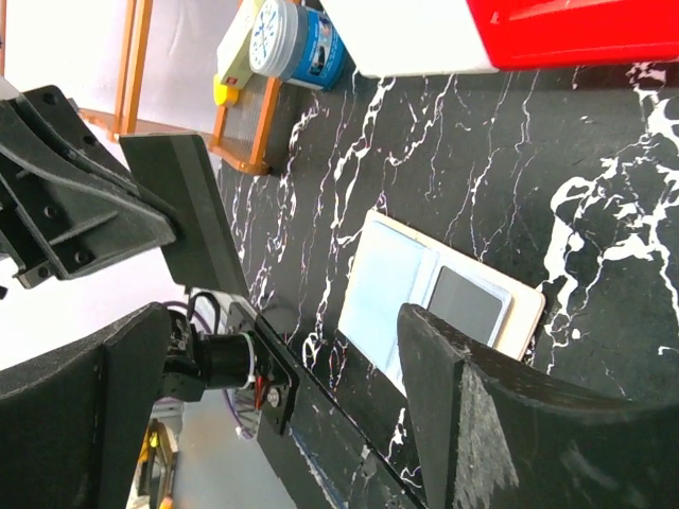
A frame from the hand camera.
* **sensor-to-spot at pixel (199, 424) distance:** 70 cm
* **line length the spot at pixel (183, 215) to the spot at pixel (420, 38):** 16 cm
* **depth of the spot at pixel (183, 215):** 22 cm
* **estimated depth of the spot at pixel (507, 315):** 25 cm
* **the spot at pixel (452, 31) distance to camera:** 24 cm
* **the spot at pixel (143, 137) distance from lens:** 20 cm
